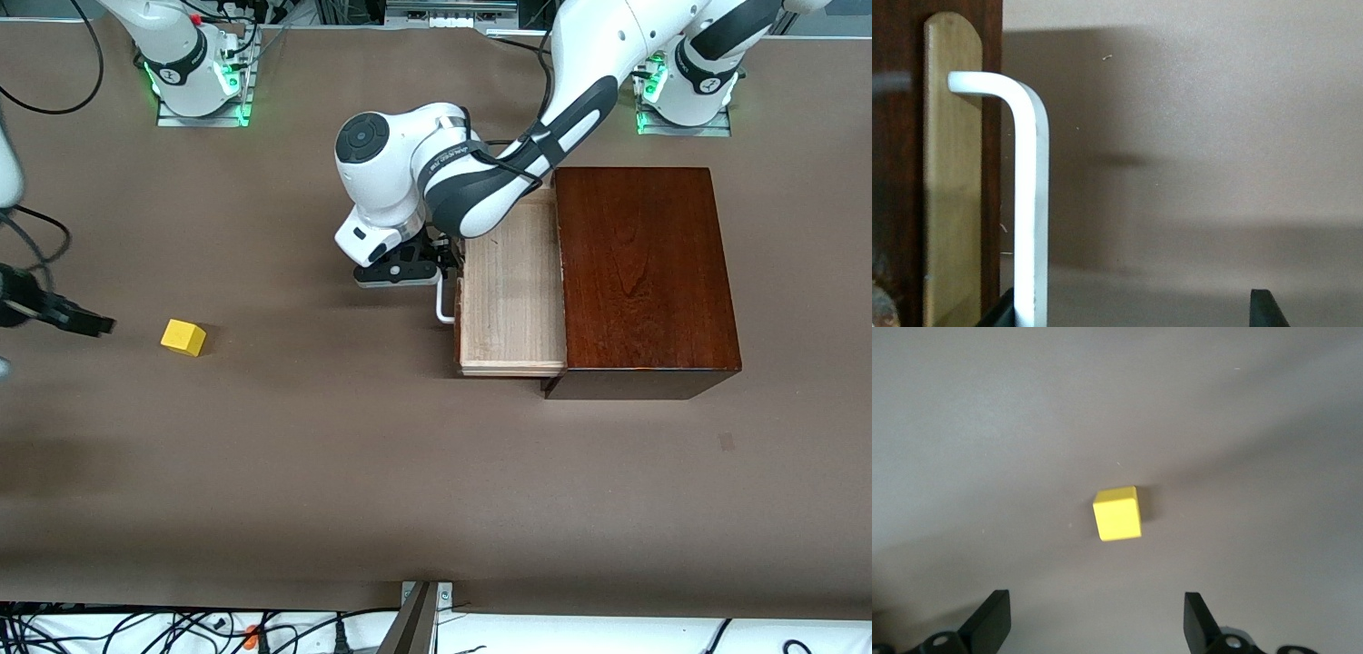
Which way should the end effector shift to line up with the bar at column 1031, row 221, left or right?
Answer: Left.
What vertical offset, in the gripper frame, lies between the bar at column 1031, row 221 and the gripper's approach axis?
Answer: 4.5 centimetres up.
